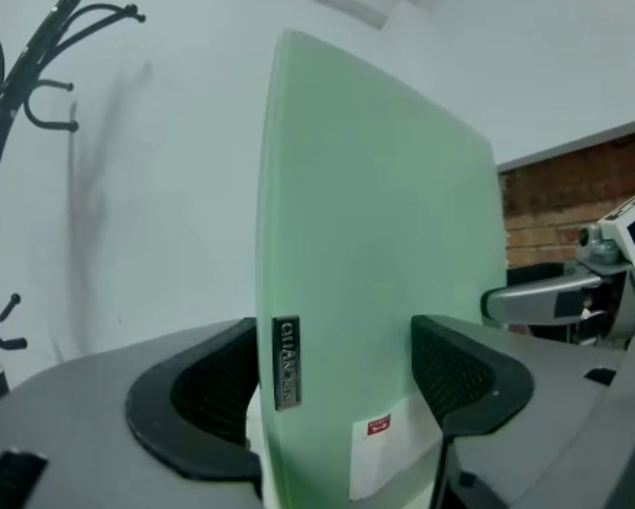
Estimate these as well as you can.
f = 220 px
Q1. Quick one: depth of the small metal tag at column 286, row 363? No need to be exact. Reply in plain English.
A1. Its depth is about 87 mm.

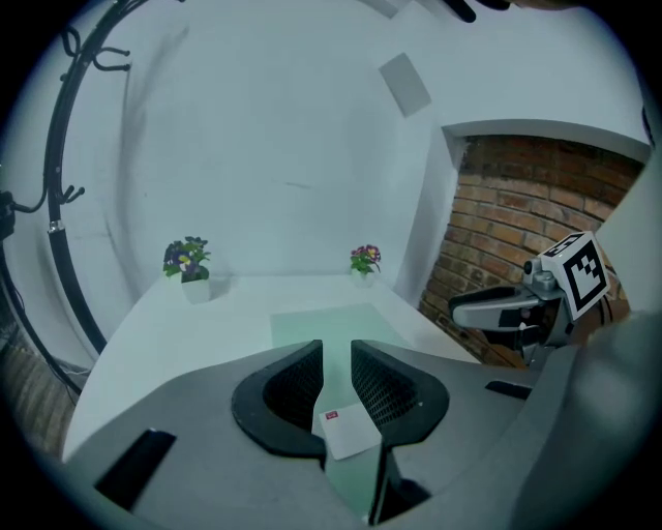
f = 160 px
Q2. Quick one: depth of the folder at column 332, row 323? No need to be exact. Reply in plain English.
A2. Its depth is about 310 mm.

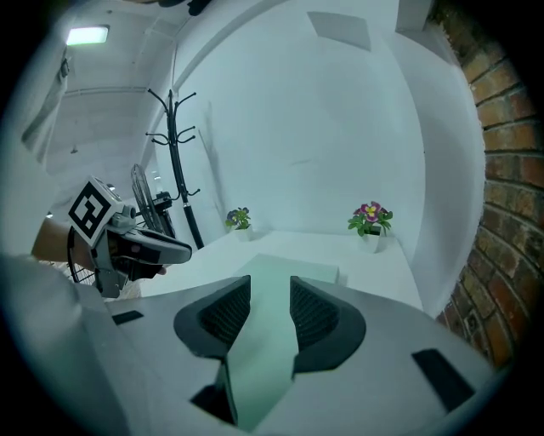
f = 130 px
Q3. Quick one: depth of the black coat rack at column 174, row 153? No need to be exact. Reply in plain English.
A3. Its depth is about 607 mm.

